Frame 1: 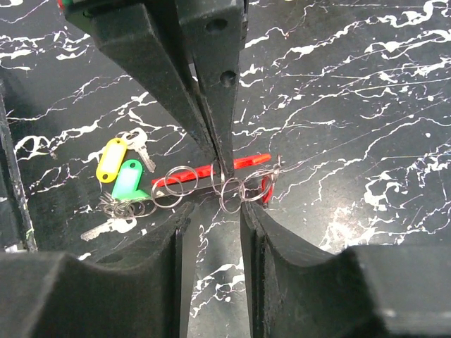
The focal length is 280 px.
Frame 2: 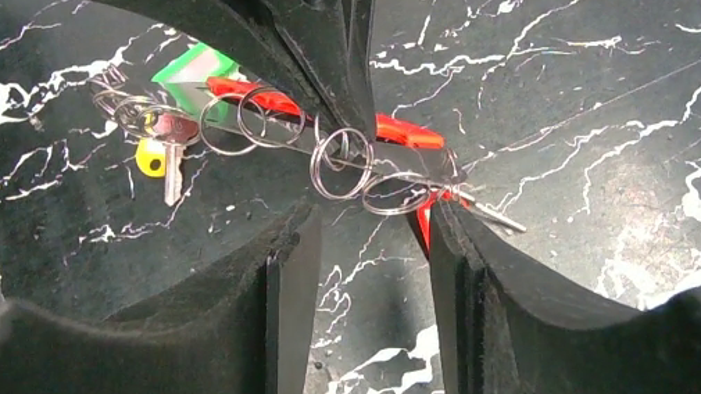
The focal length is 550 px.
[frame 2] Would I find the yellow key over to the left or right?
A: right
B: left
B
